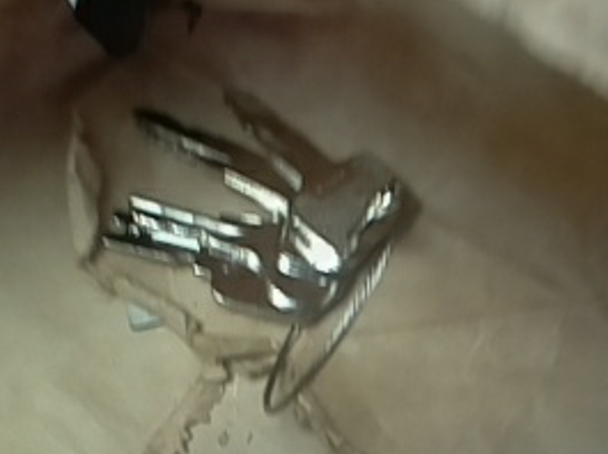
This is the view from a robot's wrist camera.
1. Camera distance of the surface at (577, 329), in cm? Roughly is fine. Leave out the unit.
17
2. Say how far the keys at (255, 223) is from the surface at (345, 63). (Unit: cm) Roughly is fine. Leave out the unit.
4
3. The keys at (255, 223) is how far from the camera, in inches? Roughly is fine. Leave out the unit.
7
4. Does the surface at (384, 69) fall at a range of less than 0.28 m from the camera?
yes
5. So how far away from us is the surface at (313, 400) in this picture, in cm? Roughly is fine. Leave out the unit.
16
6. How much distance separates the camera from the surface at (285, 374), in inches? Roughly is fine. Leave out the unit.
6
